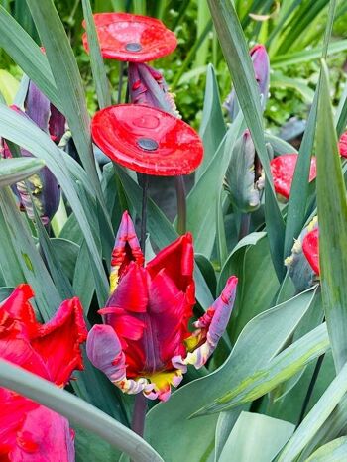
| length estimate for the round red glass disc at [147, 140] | 0.069 meters |
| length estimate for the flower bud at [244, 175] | 0.058 meters |
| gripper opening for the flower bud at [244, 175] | 0.026 meters |
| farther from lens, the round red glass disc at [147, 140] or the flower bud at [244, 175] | the flower bud |
